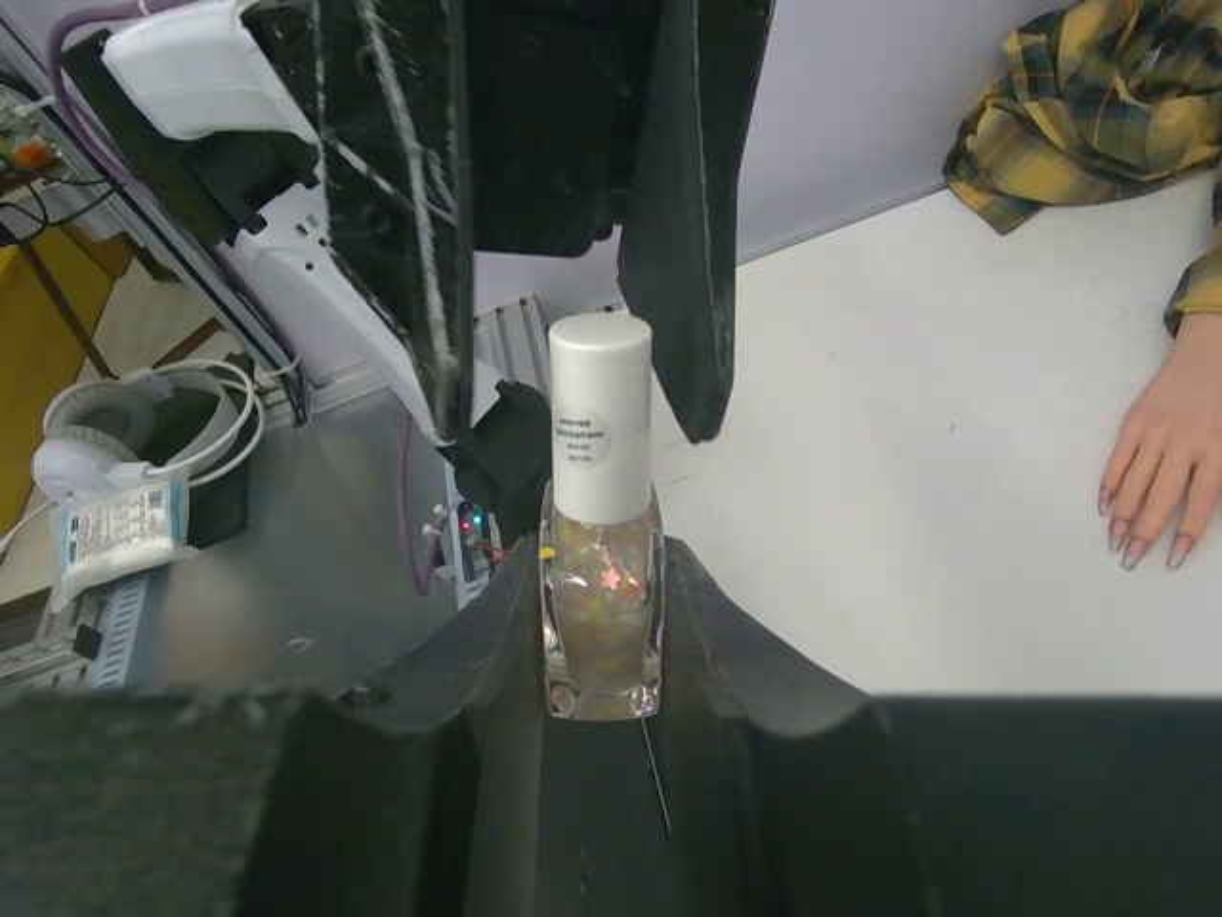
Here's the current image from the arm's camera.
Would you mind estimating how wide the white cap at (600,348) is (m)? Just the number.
0.015

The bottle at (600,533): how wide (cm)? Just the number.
2.0

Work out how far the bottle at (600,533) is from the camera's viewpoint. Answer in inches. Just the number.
4.7

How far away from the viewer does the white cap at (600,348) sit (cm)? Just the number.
10.8

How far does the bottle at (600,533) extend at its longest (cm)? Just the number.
6.7

